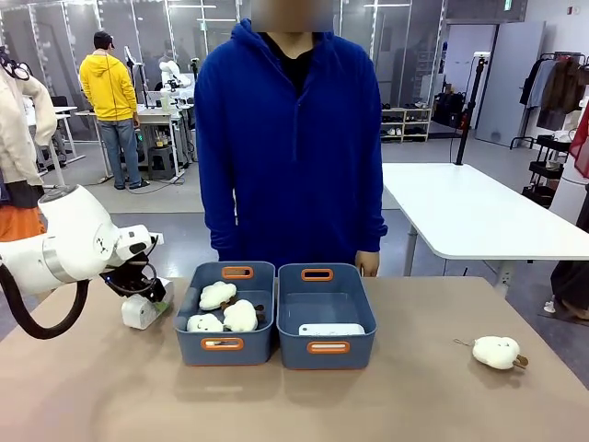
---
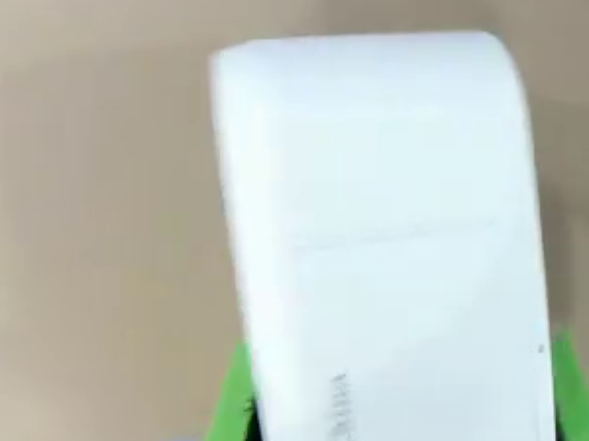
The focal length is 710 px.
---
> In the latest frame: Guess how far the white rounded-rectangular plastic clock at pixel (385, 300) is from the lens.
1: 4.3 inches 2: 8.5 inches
1
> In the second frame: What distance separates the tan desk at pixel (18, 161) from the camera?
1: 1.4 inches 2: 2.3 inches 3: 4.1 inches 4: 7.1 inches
4
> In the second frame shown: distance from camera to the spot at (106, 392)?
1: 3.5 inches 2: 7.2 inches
2
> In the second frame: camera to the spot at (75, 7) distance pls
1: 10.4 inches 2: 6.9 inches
2
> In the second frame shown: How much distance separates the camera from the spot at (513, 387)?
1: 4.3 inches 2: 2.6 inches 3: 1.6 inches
1
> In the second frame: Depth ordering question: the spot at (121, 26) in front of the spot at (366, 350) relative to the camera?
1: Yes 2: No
2
